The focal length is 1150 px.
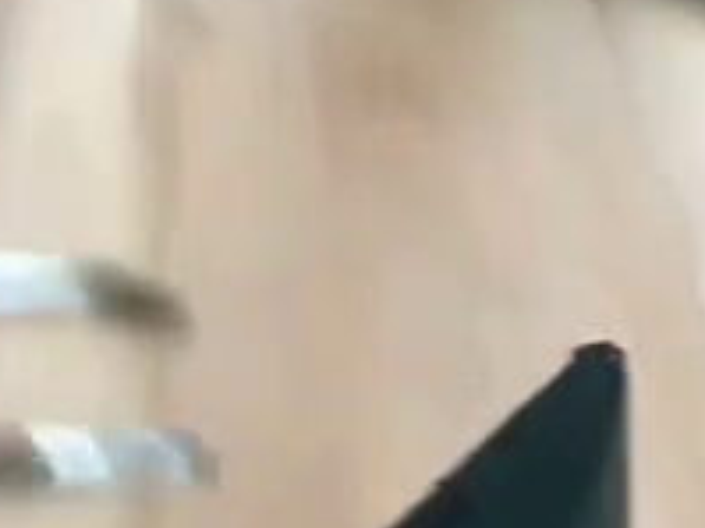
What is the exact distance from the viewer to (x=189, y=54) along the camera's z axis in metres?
0.374

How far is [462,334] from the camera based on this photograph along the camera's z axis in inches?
13.26

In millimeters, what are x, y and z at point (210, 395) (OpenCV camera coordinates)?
(-32, 31, 292)

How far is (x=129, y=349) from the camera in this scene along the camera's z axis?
11.53 inches

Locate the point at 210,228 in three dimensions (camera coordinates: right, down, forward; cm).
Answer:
(-3.6, -1.0, 32.8)

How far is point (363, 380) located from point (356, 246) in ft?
0.160

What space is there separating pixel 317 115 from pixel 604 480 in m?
0.311

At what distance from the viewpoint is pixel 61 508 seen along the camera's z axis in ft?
0.853

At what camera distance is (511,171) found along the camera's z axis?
399 mm

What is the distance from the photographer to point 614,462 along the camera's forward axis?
0.261ft

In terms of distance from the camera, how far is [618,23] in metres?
0.506

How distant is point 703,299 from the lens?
1.290 ft

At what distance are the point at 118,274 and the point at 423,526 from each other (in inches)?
9.62

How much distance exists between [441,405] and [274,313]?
1.99 inches

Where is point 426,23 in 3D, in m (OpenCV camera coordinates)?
(0.029, -0.092, 0.441)

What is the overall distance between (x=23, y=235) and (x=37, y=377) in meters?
0.042

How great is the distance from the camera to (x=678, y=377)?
14.19 inches
